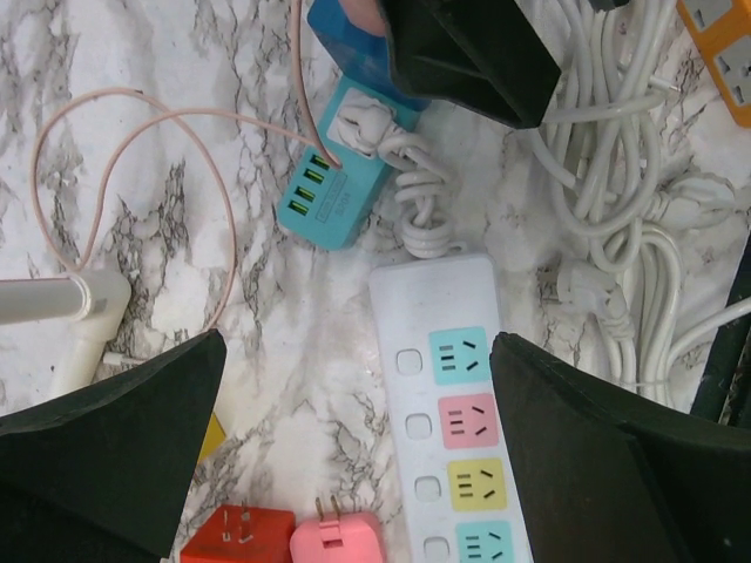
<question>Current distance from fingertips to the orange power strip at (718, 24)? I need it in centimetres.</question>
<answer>27.5 centimetres</answer>
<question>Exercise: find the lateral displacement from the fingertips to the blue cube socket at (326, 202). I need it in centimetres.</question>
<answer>Left: 2.6 centimetres</answer>
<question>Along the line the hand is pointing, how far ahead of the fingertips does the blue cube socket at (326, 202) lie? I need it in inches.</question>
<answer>5.6 inches</answer>
